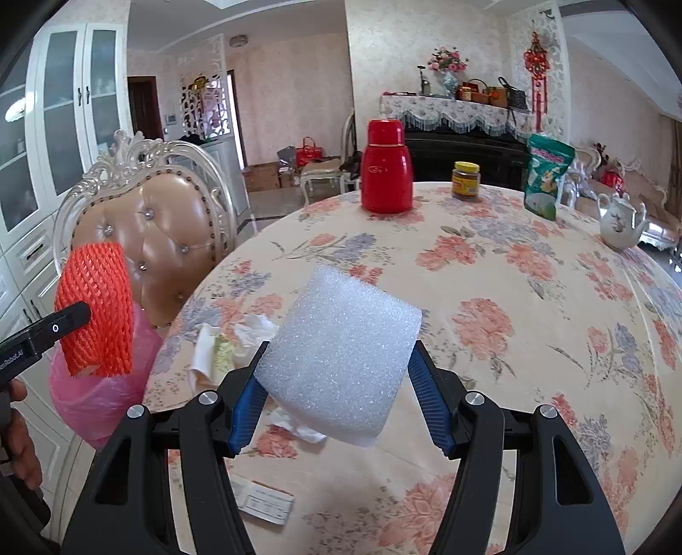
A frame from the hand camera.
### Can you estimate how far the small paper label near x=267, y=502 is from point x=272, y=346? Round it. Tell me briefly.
~6 inches

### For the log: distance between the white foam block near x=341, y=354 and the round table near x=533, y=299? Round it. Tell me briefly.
15 inches or so.

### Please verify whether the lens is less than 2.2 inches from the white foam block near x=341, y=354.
No.

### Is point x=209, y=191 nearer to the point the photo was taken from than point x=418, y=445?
No.

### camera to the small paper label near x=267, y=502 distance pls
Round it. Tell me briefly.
I'd say 6 inches.

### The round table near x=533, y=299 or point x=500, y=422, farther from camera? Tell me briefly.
I'd go with the round table near x=533, y=299.

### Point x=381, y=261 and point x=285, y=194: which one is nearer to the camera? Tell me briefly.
Point x=381, y=261 is nearer.

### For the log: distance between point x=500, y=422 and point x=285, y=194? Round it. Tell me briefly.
It comes to 149 inches.

